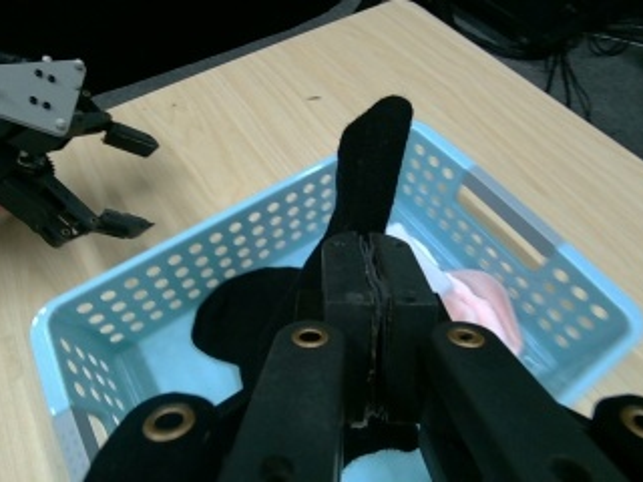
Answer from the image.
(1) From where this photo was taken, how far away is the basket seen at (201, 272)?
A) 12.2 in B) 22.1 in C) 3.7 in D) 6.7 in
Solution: A
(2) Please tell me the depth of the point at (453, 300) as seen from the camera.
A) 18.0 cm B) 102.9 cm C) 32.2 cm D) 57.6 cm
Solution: C
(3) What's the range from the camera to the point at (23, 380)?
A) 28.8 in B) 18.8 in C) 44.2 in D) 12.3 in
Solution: D
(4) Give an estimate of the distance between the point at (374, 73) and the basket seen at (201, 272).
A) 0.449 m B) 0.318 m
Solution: B
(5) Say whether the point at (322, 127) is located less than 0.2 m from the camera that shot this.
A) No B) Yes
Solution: A
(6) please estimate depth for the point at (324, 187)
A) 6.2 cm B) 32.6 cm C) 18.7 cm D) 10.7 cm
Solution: B
